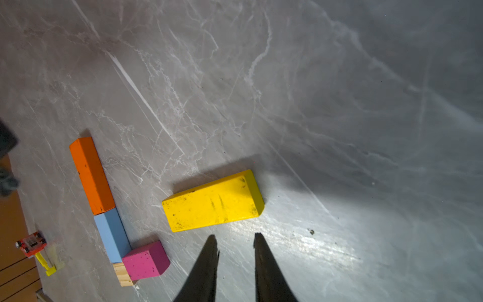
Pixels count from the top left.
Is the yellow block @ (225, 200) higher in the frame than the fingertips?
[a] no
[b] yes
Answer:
b
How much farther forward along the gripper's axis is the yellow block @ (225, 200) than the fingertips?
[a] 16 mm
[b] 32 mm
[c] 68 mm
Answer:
b
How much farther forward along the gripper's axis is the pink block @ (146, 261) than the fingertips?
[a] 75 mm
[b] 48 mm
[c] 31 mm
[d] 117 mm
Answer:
b
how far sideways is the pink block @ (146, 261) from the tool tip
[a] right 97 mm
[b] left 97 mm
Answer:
b
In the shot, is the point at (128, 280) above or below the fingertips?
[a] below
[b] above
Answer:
a
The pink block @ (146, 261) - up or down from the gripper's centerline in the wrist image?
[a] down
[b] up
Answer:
a
